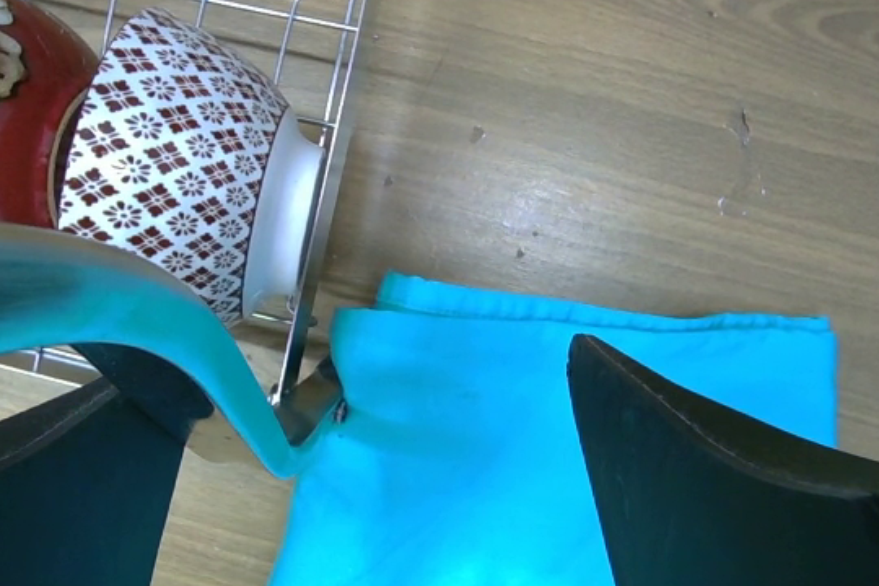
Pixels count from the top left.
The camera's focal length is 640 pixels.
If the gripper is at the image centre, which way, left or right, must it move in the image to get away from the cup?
right
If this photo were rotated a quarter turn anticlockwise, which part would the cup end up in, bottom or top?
bottom
